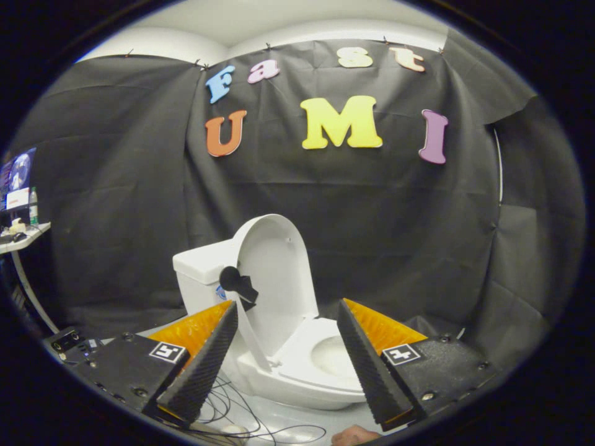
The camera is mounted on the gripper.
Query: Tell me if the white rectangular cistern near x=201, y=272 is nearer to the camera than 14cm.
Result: No.
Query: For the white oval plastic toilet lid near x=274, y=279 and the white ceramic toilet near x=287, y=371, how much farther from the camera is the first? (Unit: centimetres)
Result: Approximately 16.9cm.
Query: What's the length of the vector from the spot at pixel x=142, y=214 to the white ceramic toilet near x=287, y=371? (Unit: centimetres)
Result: Approximately 108.7cm.
